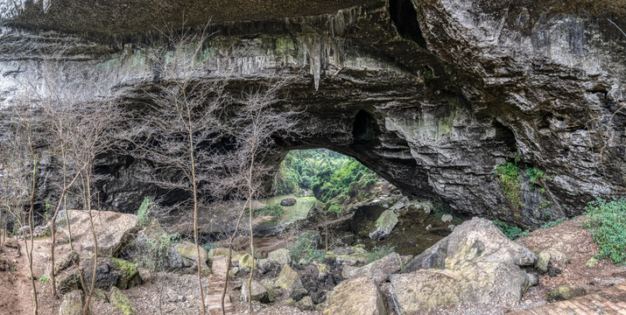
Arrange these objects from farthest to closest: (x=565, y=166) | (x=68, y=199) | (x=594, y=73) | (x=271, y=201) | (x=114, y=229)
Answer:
(x=271, y=201)
(x=68, y=199)
(x=114, y=229)
(x=565, y=166)
(x=594, y=73)

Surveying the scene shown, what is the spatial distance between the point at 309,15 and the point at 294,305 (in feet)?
23.0

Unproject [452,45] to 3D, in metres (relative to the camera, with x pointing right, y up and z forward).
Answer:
(2.96, 2.39, 6.54)

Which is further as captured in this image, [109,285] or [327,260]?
[327,260]

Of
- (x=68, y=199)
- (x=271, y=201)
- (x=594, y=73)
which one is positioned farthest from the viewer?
(x=271, y=201)

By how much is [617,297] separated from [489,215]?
6.47m

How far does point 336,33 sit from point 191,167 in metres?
5.16

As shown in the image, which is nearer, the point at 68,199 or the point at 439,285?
the point at 439,285

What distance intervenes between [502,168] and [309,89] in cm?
618

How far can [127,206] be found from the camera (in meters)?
13.9

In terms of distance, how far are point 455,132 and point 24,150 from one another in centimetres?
1233

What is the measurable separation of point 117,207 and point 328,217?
10424 millimetres

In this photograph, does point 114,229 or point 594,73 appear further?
point 114,229

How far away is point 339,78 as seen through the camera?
8.89 m

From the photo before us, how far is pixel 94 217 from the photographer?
8609mm

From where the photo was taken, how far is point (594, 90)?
587cm

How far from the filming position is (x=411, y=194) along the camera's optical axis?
15.5 metres

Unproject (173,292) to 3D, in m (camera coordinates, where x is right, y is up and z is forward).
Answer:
(-3.22, -3.13, 7.11)

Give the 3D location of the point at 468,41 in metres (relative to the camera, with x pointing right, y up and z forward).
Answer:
(3.15, 2.34, 6.20)

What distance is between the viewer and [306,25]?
8344 mm

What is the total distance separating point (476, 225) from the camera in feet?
19.2

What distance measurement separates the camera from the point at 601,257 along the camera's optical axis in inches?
191

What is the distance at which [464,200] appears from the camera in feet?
34.9
